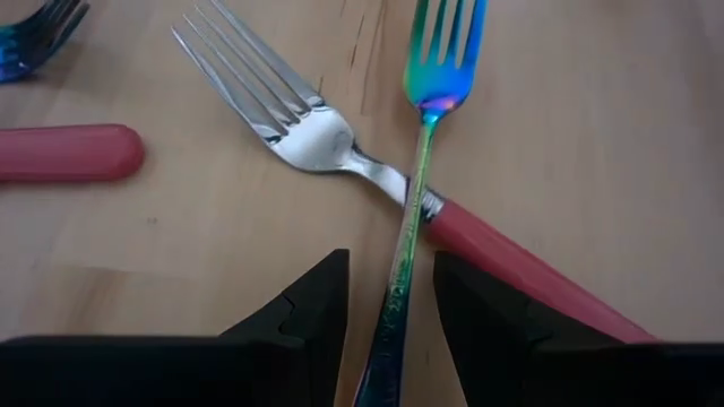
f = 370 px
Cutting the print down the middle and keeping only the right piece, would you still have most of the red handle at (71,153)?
No.

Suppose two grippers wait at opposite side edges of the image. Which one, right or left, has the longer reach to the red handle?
Right.

